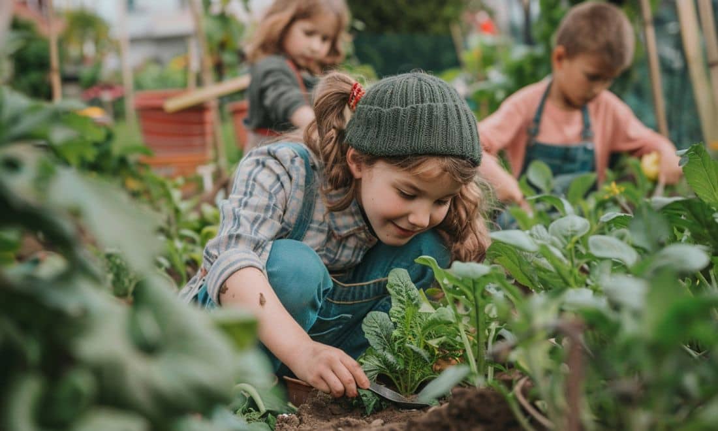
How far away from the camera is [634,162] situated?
9.05ft

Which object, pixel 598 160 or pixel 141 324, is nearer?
pixel 141 324

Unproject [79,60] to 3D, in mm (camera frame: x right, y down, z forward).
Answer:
(-5959, -3303, 15883)

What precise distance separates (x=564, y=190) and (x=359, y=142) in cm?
155

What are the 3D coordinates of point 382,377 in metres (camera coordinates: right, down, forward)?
(0.05, 0.36, 1.64)

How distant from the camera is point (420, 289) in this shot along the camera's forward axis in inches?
62.9

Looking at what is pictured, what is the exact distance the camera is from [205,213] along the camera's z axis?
287 cm

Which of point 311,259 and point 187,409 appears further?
point 311,259

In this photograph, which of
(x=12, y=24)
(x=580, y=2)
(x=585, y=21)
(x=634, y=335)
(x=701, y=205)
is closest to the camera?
(x=634, y=335)

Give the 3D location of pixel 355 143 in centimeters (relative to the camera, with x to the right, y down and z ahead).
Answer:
(-1, -16, 172)

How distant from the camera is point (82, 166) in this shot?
3354 mm

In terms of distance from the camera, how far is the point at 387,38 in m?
7.08

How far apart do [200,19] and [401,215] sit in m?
2.58

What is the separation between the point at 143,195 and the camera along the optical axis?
141 inches

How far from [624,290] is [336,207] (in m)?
1.14

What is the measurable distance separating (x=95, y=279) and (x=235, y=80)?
3.58 meters

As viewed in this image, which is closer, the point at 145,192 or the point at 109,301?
the point at 109,301

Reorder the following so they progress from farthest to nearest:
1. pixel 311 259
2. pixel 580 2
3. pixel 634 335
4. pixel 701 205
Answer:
pixel 580 2 > pixel 311 259 > pixel 701 205 > pixel 634 335

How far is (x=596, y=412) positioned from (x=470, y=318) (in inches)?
15.4

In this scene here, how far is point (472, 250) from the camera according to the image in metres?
1.98

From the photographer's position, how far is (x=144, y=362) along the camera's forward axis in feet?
2.13

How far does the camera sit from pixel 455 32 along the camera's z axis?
264 inches

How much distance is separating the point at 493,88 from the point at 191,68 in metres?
2.27
